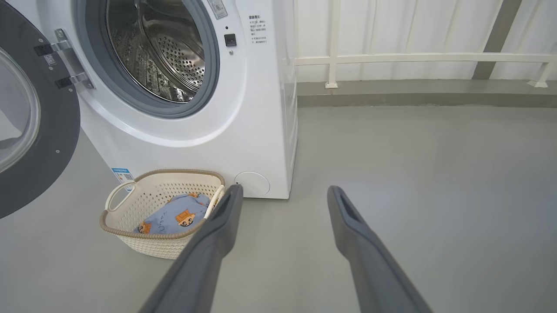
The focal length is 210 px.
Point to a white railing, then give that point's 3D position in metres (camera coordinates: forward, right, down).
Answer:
(413, 59), at (1.064, 0.684, -0.490)

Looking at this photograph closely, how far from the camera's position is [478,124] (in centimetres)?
92.1

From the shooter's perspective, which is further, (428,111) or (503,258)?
(428,111)

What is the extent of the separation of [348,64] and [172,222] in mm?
1222

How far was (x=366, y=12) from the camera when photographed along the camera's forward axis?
102.6 centimetres

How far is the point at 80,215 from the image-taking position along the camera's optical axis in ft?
2.270

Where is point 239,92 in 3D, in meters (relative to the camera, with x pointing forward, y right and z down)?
(0.468, -0.081, -0.138)

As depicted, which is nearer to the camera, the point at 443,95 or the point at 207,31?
the point at 207,31

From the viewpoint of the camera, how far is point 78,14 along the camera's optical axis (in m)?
0.412

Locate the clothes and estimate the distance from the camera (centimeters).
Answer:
[174, 214], 55.6 centimeters

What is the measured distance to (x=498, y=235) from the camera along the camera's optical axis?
1.628 ft

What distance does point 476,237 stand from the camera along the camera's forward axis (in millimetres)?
500

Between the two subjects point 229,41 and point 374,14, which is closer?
point 229,41

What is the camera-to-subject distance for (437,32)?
102.0 cm

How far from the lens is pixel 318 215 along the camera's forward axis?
0.604 meters

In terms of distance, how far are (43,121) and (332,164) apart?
2.555 feet

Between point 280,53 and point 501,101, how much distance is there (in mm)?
1274

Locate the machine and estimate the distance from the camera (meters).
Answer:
(243, 108), 0.475 meters

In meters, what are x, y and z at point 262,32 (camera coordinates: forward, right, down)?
(0.379, -0.026, -0.220)

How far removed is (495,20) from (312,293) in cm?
145.8

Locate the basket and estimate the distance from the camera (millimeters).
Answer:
[130,237], 446 millimeters
